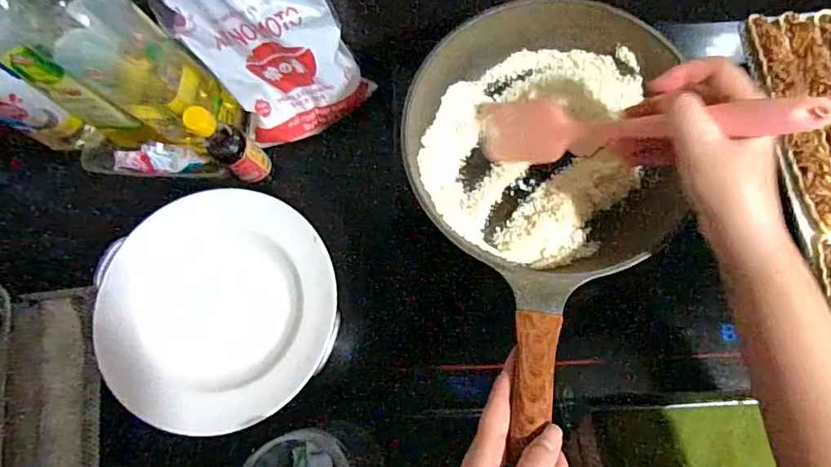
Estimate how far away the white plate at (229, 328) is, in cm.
47.4
